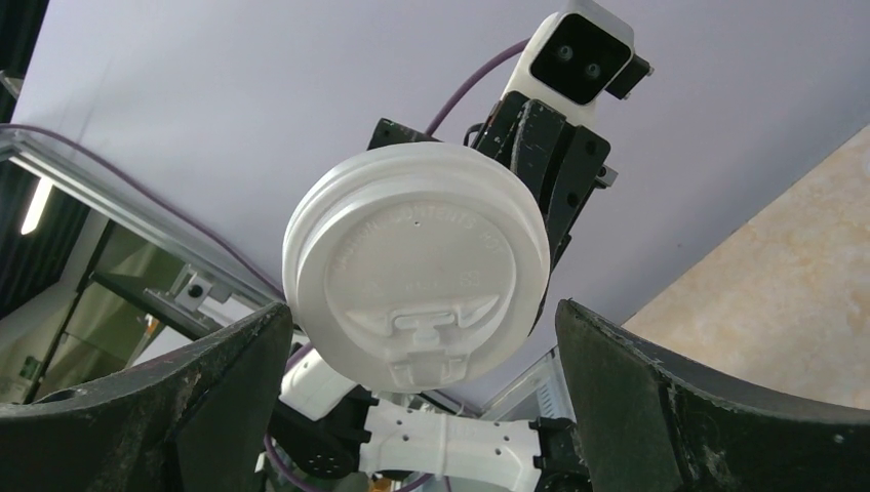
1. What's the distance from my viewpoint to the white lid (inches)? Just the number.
5.4
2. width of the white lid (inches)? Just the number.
3.3
